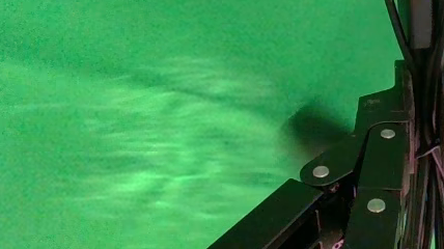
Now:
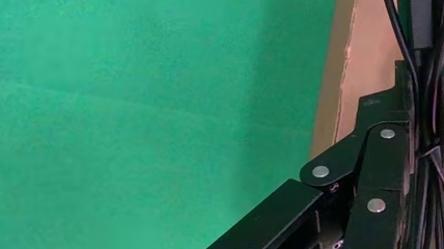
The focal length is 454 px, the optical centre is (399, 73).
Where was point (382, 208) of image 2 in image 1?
on the gripper
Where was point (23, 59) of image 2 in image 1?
out of view
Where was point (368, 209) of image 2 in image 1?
on the gripper
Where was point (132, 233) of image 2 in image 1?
out of view
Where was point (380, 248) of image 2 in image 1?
on the gripper
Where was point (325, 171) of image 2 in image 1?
on the gripper
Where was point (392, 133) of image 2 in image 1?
on the gripper
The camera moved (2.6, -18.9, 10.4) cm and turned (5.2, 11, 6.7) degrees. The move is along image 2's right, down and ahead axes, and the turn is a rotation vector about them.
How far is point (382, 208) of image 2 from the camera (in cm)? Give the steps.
In image 1: it moves with the camera, so can't triangulate
Estimated depth ≈ 8.8 cm
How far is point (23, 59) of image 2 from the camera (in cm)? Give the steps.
In image 1: out of view, so can't triangulate
Estimated depth ≈ 21.6 cm
